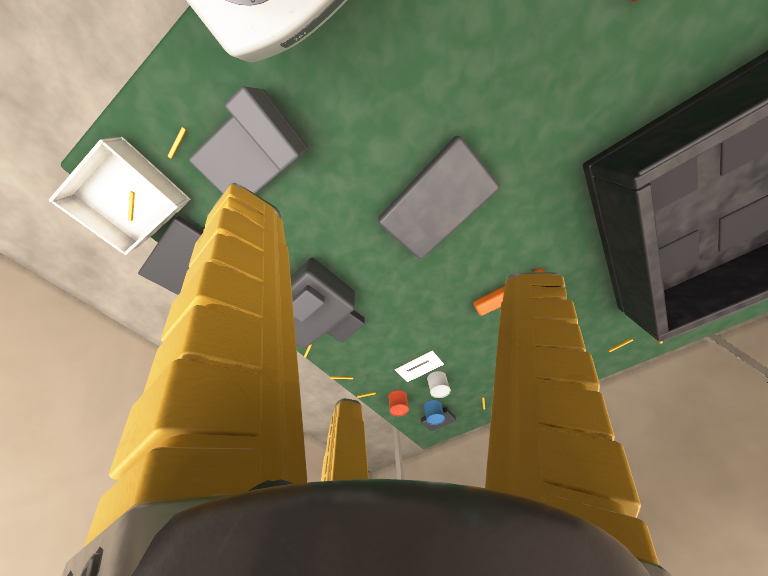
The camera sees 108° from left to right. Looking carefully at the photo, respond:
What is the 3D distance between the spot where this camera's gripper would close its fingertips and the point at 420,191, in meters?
0.56

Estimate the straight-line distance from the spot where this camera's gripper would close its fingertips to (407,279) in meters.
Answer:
0.69

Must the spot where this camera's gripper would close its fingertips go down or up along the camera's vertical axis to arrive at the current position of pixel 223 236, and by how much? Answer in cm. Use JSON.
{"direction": "up", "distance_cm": 2.6}

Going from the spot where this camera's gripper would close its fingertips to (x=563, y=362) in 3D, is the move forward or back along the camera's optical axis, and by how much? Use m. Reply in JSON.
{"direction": "back", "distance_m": 0.060}

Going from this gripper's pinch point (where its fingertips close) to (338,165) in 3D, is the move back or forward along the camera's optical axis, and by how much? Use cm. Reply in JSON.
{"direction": "forward", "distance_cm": 49.9}

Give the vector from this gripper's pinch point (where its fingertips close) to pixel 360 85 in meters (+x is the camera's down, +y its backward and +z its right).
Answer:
(-0.417, -0.421, -0.044)

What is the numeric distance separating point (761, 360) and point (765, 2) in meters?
2.54

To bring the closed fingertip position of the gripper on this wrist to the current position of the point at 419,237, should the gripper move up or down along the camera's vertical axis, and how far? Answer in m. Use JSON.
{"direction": "up", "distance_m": 0.140}

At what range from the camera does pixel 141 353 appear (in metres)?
1.73

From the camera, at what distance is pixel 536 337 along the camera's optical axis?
0.280ft

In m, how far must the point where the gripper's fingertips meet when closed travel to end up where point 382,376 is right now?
0.97

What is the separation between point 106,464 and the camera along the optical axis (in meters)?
1.36

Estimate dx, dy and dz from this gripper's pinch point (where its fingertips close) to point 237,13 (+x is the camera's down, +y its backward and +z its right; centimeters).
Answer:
(-35.8, -21.5, -18.2)

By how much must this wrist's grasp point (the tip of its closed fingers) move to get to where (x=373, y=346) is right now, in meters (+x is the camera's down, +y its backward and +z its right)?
(0.189, -0.824, -0.034)

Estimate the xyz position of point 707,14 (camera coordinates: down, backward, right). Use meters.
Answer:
(-0.519, -0.528, 0.614)

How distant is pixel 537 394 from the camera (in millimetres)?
69

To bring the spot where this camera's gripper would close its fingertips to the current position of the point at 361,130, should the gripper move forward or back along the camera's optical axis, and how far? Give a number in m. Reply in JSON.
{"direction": "forward", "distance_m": 0.464}

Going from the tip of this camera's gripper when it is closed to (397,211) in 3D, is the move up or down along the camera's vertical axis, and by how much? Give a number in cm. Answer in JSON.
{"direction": "up", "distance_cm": 19.5}

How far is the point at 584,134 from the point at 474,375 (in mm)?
827

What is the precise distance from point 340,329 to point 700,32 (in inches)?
40.53
